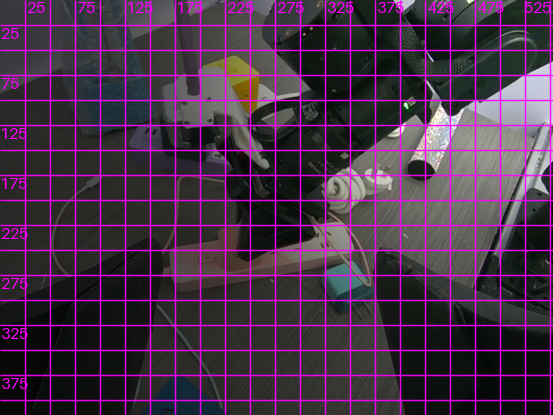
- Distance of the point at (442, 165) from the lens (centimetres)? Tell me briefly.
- Roughly 57.9 cm.
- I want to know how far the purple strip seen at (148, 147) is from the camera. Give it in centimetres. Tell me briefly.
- Roughly 48.4 cm from the viewpoint.
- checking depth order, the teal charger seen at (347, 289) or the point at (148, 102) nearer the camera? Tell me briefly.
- The teal charger seen at (347, 289).
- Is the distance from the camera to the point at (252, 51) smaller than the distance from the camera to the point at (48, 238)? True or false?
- false
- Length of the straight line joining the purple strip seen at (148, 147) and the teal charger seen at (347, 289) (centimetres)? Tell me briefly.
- About 30.5 cm apart.
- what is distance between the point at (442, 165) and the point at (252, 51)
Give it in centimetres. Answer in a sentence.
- The distance is about 41.6 cm.
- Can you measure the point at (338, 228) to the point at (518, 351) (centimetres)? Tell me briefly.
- About 37.9 cm, straight-line.
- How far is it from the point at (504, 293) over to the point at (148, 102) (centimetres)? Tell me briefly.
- Straight line: 53.5 cm.
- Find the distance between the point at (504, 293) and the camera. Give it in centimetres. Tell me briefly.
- Approximately 44.0 cm.
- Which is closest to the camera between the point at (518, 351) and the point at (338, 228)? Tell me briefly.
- Looks like the point at (518, 351).
